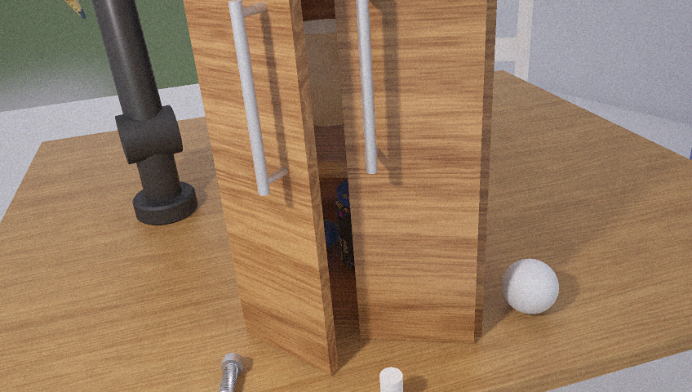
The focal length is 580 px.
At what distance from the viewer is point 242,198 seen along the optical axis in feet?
2.00

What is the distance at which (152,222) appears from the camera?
979 mm

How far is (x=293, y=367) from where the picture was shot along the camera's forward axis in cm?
66.4

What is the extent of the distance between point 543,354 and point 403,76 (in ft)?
1.16

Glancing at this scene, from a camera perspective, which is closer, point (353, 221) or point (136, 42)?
point (353, 221)

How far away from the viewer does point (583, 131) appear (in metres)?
1.22

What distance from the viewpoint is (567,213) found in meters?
0.92

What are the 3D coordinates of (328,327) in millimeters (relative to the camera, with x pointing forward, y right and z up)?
(618, -19, -139)

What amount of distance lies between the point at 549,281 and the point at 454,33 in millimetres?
328

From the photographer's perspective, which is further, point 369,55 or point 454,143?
point 454,143

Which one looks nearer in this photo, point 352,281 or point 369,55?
point 369,55

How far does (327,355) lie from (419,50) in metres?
0.33

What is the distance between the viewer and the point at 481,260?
0.64 meters

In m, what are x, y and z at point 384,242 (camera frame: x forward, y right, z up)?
(0.628, 0.042, -0.050)

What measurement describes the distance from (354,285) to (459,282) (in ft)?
0.56

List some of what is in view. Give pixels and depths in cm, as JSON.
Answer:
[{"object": "bolt", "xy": [231, 371], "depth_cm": 64.1}, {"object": "ball", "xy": [530, 286], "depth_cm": 68.1}]

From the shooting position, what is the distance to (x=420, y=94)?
1.792 ft

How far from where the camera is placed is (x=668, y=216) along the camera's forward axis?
2.938 ft
